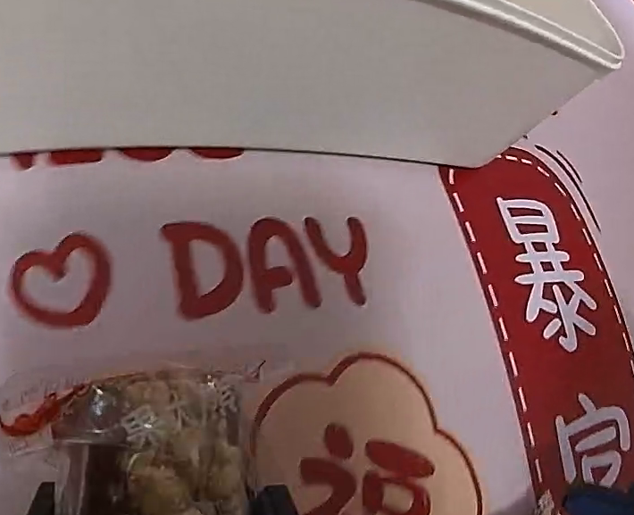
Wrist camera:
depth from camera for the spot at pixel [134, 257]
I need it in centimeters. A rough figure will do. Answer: 16
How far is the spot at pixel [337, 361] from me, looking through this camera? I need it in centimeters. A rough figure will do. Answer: 17
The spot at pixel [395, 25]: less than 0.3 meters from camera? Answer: Yep.
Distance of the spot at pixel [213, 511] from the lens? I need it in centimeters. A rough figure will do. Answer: 9
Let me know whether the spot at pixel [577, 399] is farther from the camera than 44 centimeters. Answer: Nope.
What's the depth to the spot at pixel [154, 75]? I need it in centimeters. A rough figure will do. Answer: 14
